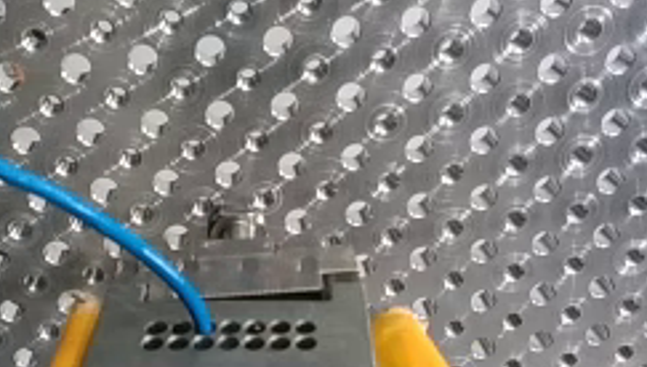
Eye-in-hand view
Estimate how far the shiny perforated metal table near (531, 73) lies from the surface at (262, 73) in the physical scene. Measure in m. roughly 0.079 m
Estimate the distance from the camera to the shiny perforated metal table near (531, 73). Measure in m. roughly 0.247 m
How far is the surface at (576, 323) from me, looking through this camera in m? roughly 0.287 m
Between the surface at (600, 344) and the surface at (203, 65), which is further from where the shot was taken? the surface at (600, 344)
Report the depth value at the surface at (485, 222). Measure in m. roughly 0.266 m
Length of the straight line joining the surface at (576, 323) and the surface at (430, 152) in m? roughly 0.086 m
What's the distance from my viewpoint to the surface at (312, 54) in m? roughly 0.236 m
Could you work out the distance between the surface at (600, 344) and the surface at (203, 65) in m? roughly 0.170 m
